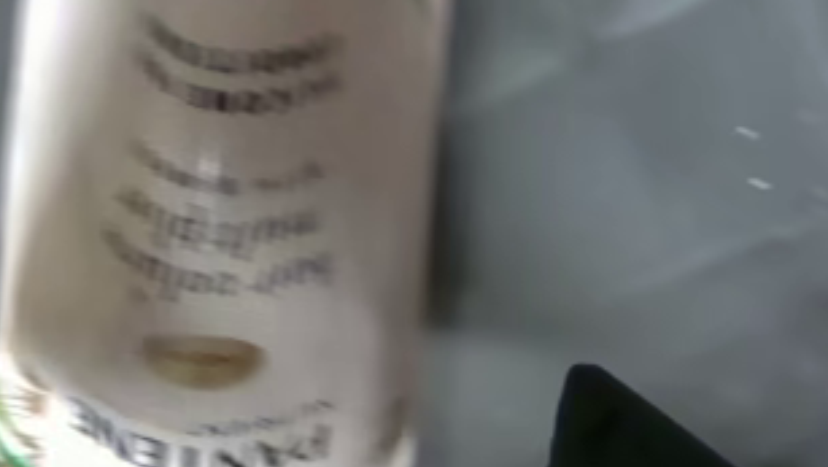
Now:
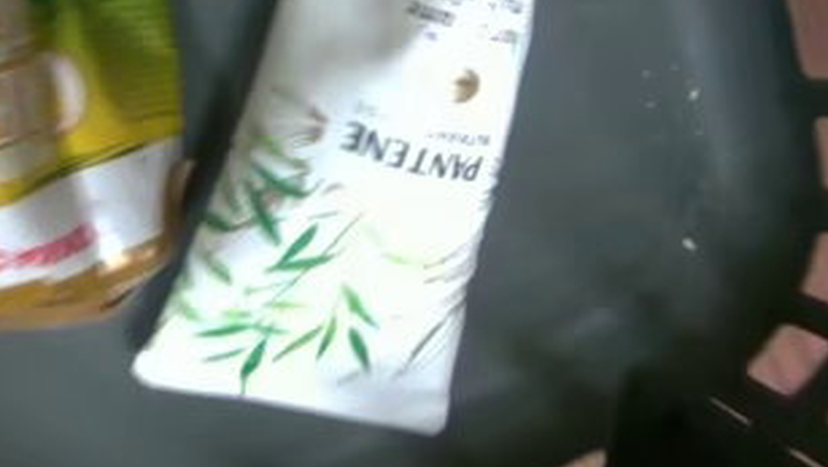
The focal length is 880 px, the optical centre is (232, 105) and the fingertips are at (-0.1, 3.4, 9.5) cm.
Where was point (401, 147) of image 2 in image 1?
[152, 446]
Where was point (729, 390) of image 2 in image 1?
out of view
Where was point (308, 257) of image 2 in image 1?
out of view
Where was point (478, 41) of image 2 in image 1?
[226, 299]
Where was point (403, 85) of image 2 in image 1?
[123, 365]
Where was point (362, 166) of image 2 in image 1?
[108, 461]
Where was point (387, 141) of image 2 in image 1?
[129, 436]
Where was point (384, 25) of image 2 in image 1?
[85, 255]
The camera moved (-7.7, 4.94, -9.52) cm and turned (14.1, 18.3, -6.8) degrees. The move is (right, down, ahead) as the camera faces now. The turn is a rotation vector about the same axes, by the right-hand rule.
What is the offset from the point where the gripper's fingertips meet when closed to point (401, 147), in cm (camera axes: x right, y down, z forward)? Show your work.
Same point in image 1: (152, 446)
Lens distortion: small
Without the rotation = (152, 446) rotated by (-14.1, -18.3, 6.8) degrees = (-256, 748)
Shift in x = -256 - 401 = -657 px
Pixels from centre = -256 - 232 = -488 px
Depth = (focal length * move right - pixels from centre * move ahead) / shift = (880 * (-7.7) - (-488) * (-9.52)) / (-657) = (-6776 - 4645.76) / (-657) = -11421.76 / (-657) = 17.4 cm
Right of the camera = (x - centre x) * depth / focal length = (401 - 232) * 17.4 / 880 = 3.3 cm
Down from the camera = (y - centre y) * depth / focal length = (147 - 105) * 17.4 / 880 = 0.8 cm
Offset = (right, down, depth) - fingertips = (3.3, 0.8, 17.4) - (-0.1, 3.4, 9.5) = (3.4, -2.6, 7.9) cm
If I closed now, would that point be between the fingertips? no
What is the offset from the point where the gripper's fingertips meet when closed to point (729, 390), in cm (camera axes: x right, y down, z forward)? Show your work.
Same point in image 1: out of view, so can't triangulate
Estimated depth ~ 21.5 cm
Right of the camera ~ 12.3 cm
Down from the camera ~ 7.0 cm
Offset = (right, down, depth) - fingertips = (12.3, 7.0, 21.5) - (-0.1, 3.4, 9.5) = (12.4, 3.6, 12.0) cm
If I closed now, would that point be between the fingertips? no
